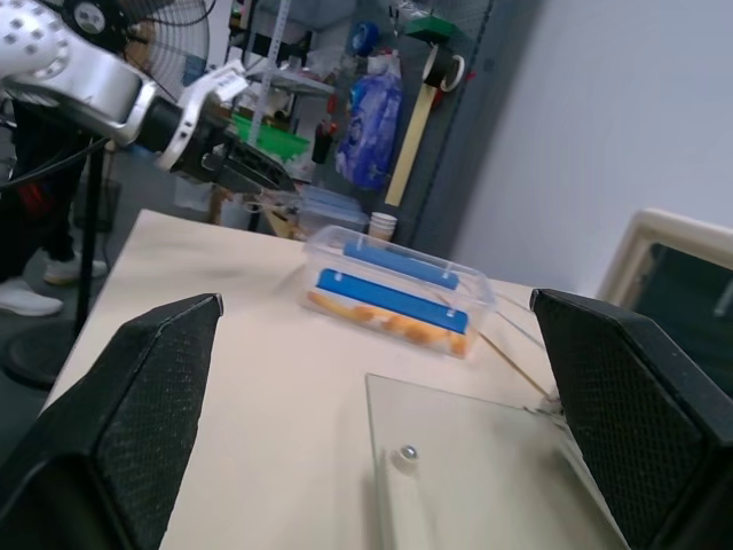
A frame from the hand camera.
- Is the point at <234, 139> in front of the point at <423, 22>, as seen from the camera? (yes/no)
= yes
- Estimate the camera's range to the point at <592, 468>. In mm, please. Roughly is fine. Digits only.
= 77
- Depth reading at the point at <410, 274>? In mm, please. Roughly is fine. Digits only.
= 547
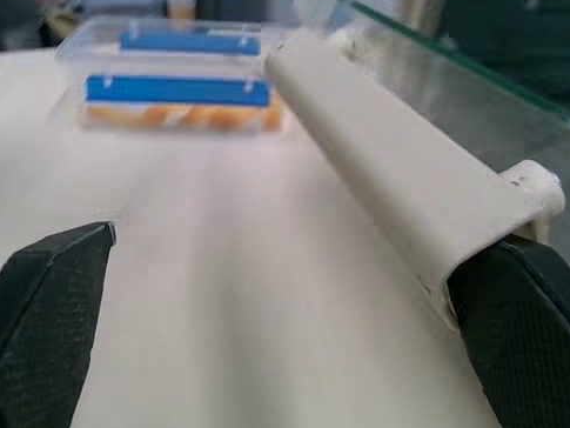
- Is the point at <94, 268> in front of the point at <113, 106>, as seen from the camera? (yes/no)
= yes
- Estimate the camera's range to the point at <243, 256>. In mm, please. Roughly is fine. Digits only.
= 275
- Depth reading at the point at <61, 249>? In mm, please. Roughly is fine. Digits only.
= 73
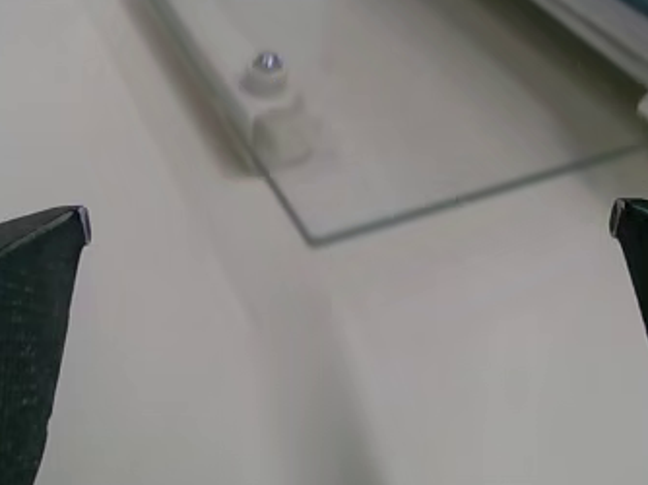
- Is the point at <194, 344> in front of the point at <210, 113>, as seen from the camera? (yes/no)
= yes
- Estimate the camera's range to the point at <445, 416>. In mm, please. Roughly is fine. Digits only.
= 182
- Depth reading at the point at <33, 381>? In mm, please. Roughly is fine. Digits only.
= 85
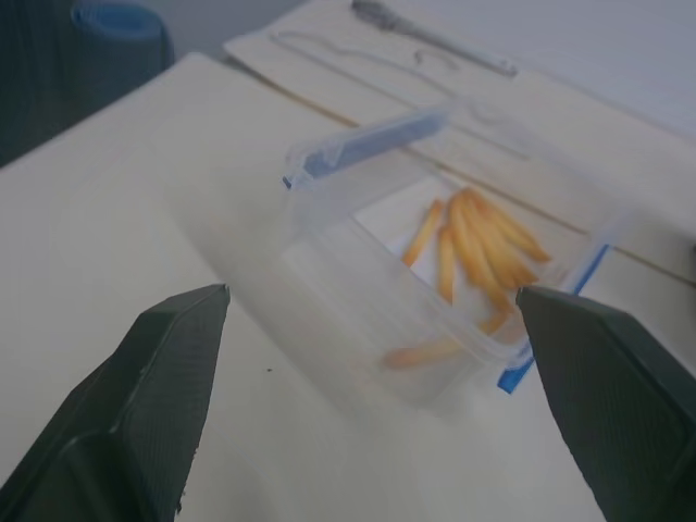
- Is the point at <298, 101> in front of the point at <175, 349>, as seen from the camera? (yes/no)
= no
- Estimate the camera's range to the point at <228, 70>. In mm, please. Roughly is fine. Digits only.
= 359
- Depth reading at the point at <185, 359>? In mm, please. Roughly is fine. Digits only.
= 75
